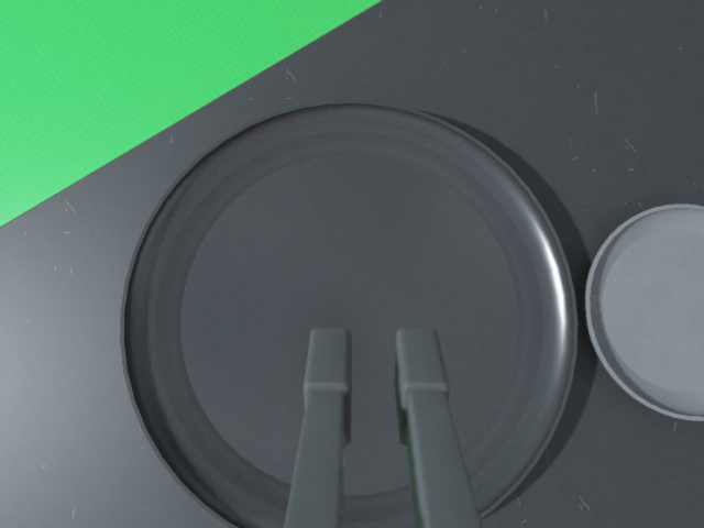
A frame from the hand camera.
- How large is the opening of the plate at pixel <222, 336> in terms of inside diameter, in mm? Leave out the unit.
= 271
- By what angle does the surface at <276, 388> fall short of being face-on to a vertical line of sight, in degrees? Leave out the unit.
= 0
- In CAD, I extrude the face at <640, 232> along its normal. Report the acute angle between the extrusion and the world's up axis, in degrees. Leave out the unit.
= 21
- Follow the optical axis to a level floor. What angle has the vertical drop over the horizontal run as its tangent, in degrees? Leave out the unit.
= 82
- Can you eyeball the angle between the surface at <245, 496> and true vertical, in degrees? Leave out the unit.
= 67
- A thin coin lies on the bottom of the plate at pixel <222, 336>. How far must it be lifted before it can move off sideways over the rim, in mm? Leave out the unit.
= 16
